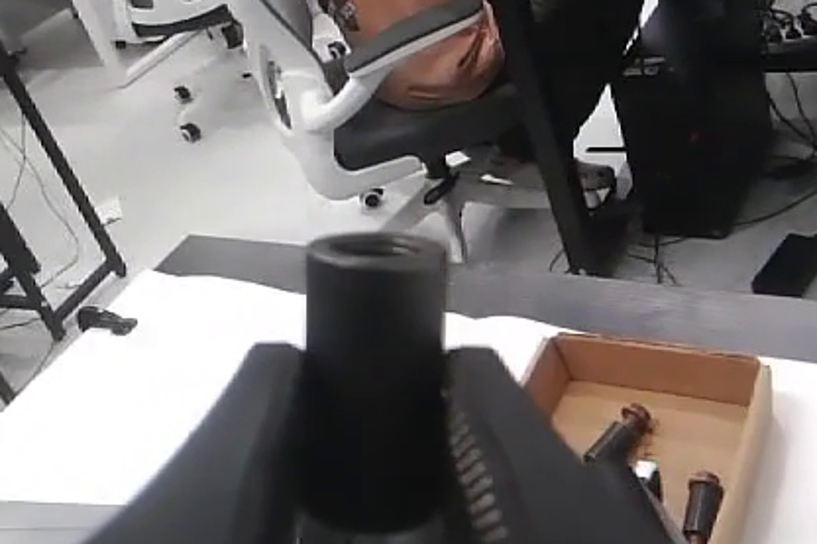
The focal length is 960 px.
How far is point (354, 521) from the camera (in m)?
0.115
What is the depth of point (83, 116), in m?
3.652
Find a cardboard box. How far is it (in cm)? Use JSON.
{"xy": [731, 399], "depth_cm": 64.4}
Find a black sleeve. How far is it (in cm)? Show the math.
Location: (374, 350)
Opposite edges: (374, 232), (374, 531)
Span in the image = 531 - 232 = 299 px
Physical span: about 3.6 cm
Distance from the camera = focal length * physical span / span in the image = 960 * 3.6 / 299 = 11.6 cm
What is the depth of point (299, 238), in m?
2.398
